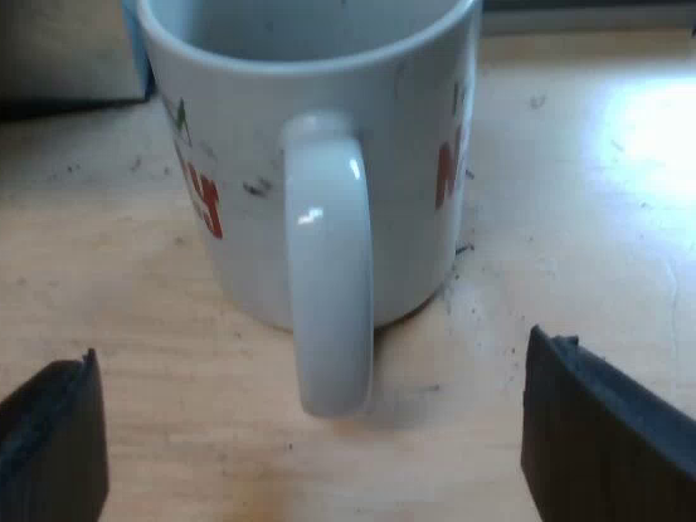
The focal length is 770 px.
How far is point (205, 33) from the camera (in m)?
0.215
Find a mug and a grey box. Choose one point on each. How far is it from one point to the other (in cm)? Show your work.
Mug: pixel (312, 107), depth: about 16.7 cm
Grey box: pixel (4, 6), depth: about 27.6 cm
Offset in the image plane: about 12.1 cm
Depth offset = 27.6 - 16.7 = 10.9 cm
Total distance = sqrt(offset in the image plane^2 + depth offset^2) = sqrt(12.1^2 + 10.9^2) = 16.3 cm
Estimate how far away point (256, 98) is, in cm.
16.8
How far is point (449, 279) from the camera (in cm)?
23.9
